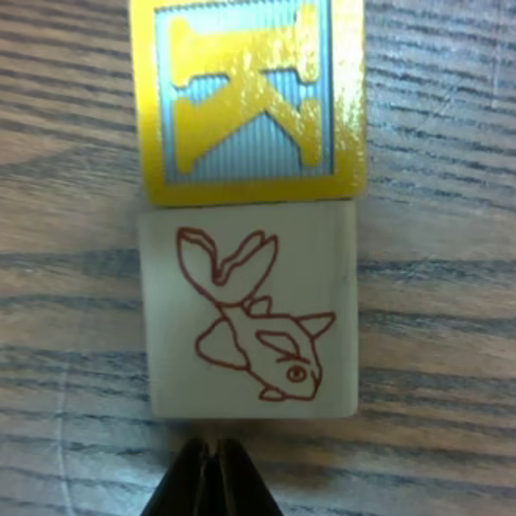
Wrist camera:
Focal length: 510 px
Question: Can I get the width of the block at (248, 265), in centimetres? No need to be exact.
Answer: 3 cm.

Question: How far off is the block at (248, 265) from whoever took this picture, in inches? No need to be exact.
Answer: 3 in.

